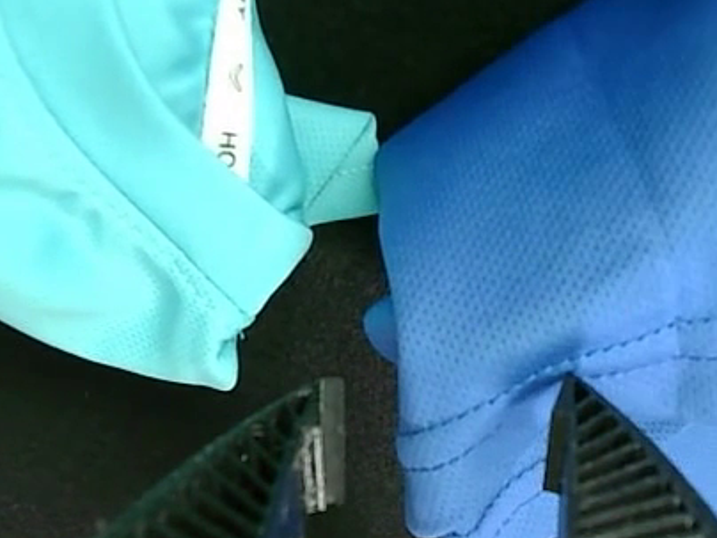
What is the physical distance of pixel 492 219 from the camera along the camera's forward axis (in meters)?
0.141

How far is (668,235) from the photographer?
132 mm

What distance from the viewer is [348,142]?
18.1cm

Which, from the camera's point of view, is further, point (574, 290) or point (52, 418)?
point (52, 418)

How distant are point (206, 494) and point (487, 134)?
0.275 ft

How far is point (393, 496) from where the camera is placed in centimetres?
23.9

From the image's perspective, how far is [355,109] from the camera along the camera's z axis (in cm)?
19.2

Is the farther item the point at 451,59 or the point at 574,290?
the point at 451,59

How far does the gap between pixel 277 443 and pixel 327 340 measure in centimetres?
10.4

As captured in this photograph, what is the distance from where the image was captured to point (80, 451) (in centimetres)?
23.5

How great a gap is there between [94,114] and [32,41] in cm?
1.5

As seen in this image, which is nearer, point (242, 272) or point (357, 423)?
point (242, 272)

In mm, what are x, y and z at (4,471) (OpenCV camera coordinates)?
(-102, 58, 238)

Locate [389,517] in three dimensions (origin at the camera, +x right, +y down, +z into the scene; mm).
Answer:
(9, 75, 242)

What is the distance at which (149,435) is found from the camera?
233 mm

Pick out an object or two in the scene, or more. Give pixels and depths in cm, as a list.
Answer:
- teal shirt (55, 146): 14.8 cm
- blue shirt (639, 235): 13.3 cm

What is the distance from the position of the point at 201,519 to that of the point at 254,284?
68 millimetres

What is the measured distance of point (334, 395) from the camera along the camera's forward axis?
136mm
